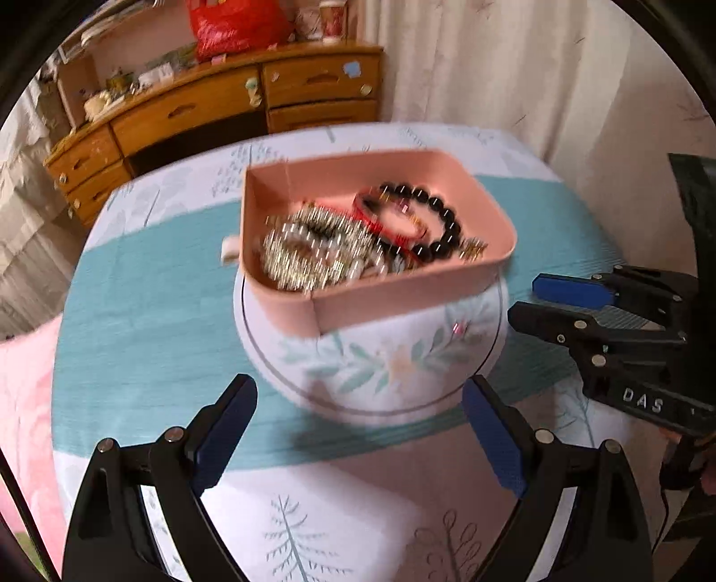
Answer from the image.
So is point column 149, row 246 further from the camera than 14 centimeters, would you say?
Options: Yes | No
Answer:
Yes
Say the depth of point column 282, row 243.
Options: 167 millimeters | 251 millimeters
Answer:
167 millimeters
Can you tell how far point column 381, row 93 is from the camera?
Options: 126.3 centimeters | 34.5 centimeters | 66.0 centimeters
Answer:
66.0 centimeters
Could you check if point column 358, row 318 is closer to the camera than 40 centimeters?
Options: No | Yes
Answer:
Yes
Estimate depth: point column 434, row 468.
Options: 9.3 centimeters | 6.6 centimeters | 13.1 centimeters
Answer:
13.1 centimeters
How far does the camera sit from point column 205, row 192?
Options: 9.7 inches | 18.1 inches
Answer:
9.7 inches
